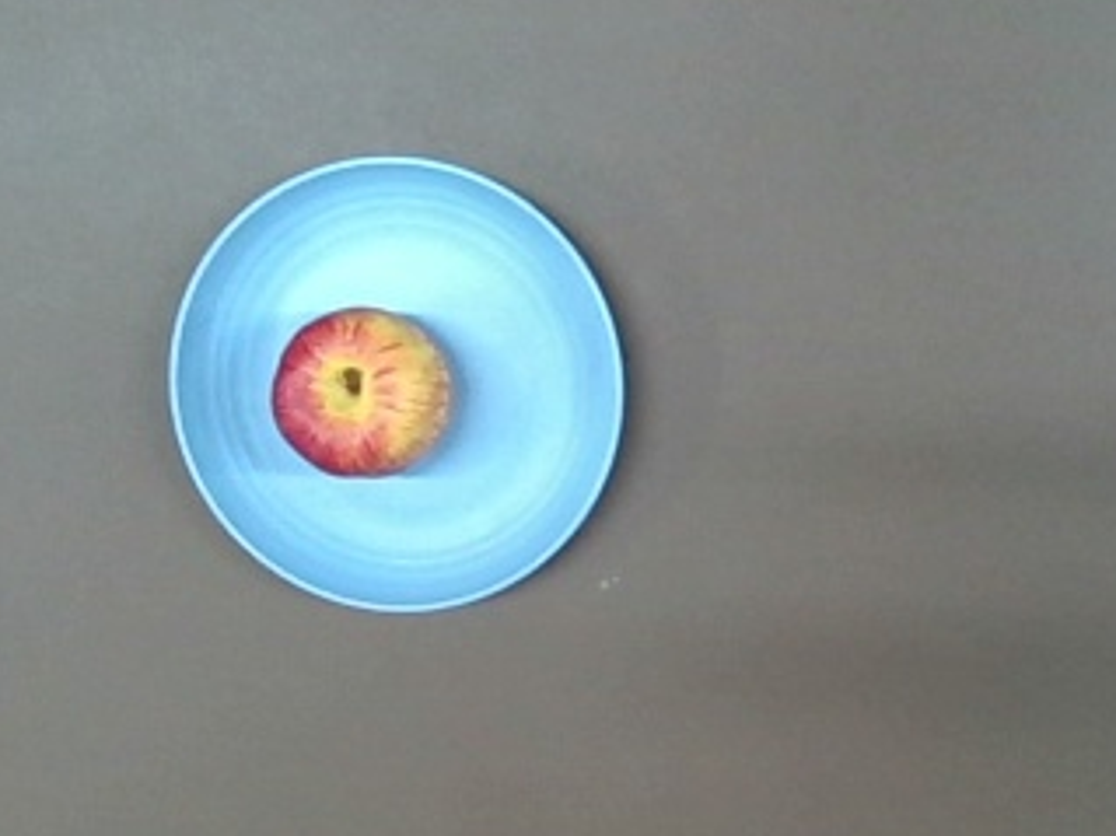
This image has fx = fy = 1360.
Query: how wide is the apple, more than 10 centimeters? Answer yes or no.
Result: No
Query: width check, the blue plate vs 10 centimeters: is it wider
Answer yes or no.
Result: Yes
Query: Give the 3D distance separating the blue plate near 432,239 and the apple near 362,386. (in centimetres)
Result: They're about 8.3 centimeters apart.
